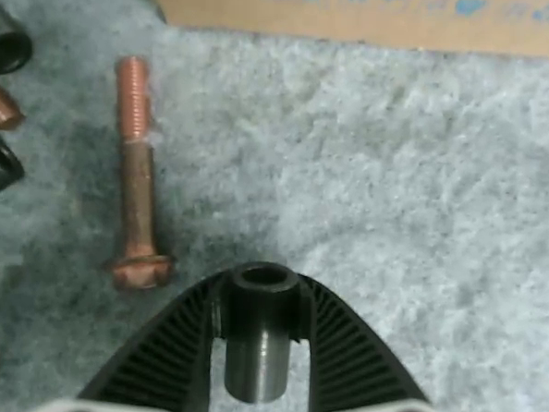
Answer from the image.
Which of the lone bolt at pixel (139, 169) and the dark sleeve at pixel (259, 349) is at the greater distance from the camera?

the lone bolt

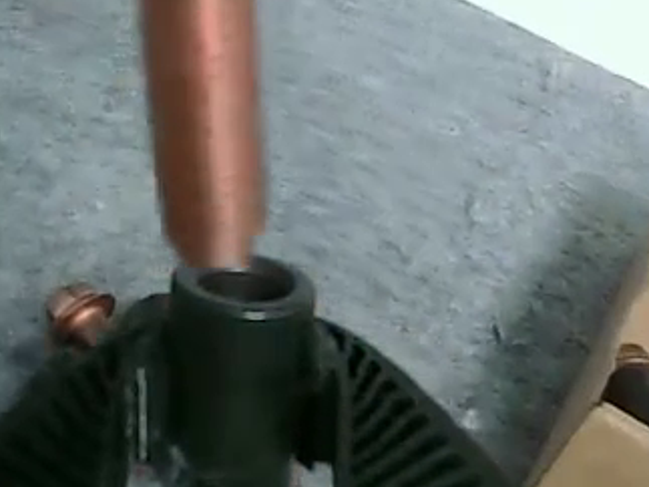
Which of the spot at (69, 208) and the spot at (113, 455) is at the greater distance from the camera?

the spot at (69, 208)

